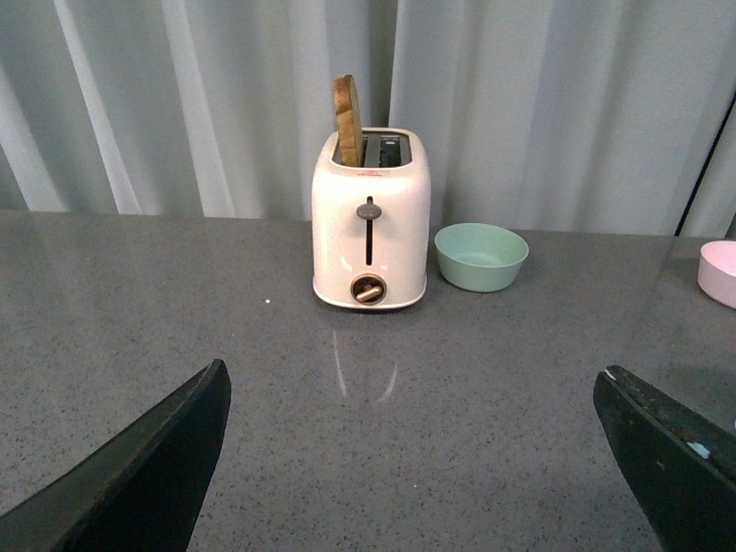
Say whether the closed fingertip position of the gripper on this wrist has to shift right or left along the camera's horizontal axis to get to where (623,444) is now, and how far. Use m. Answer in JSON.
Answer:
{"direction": "right", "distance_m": 0.042}

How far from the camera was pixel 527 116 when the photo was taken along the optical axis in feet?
2.072

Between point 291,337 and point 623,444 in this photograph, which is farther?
point 291,337

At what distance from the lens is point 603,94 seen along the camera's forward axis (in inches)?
24.74

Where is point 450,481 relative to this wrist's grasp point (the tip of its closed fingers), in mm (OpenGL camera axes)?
(54, -131, -248)

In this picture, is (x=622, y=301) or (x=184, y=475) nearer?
(x=184, y=475)

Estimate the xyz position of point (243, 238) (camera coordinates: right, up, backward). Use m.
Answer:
(-0.192, 0.068, -0.710)

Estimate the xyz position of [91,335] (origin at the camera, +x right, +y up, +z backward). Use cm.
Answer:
(-30.3, -5.8, -50.0)

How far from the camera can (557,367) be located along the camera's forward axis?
0.463m

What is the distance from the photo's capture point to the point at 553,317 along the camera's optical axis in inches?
21.16

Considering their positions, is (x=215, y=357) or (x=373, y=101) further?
(x=373, y=101)

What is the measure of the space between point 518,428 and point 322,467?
6.70 inches

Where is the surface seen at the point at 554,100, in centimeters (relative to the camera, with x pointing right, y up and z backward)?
(26.1, 25.3, -63.6)

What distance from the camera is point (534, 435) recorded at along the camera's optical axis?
0.389 meters

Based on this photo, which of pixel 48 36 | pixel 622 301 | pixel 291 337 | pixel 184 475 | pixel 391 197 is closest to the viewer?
pixel 184 475

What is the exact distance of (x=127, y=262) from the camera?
0.641 meters

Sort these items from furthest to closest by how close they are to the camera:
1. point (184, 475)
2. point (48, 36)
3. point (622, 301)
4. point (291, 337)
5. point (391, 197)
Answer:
point (48, 36) → point (622, 301) → point (291, 337) → point (391, 197) → point (184, 475)

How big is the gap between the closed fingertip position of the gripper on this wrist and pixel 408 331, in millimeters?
411

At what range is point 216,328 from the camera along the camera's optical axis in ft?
1.682

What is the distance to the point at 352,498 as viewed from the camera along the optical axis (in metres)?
0.337

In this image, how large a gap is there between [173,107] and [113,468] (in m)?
0.727

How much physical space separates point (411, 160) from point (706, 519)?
0.472m

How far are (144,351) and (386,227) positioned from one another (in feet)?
0.931

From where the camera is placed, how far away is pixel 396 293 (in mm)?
508

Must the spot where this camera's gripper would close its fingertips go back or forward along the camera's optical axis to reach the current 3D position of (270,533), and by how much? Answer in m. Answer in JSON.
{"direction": "forward", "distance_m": 0.212}

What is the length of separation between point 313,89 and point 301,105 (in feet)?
0.110

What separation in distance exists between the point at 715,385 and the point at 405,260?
329 mm
